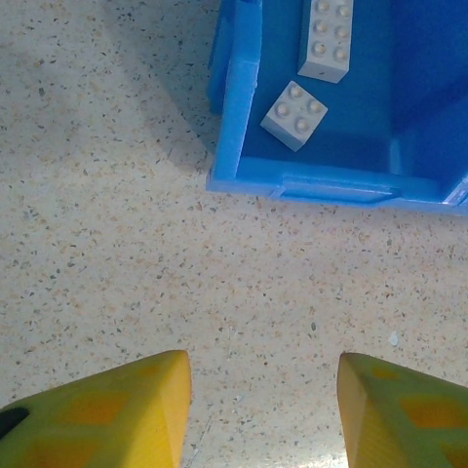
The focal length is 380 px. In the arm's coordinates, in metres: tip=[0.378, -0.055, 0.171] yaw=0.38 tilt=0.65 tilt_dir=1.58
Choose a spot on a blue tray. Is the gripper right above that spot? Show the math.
Blue tray: at (448, 93)
Spot straight below the gripper: (199, 317)
Error right in the image ≈ 0.139 m
Error up in the image ≈ 0.137 m
Image right, in the arm's axes = (cos(yaw), sin(yaw)) = (cos(0.38), sin(0.38)) = (0.929, 0.371)
Image up, in the arm's axes = (-sin(yaw), cos(yaw)) = (-0.371, 0.929)
Move = error right * image right + error up * image up = 0.139 * (0.929, 0.371) + 0.137 * (-0.371, 0.929) = (0.078, 0.179) m
New position = tip + move = (0.378, -0.055) + (0.078, 0.179) = (0.456, 0.124) m
Distance to move = sqrt(0.078^2 + 0.179^2) = 0.195 m
Lined up (within 0.02 m)? 0.195 >= 0.02, so no
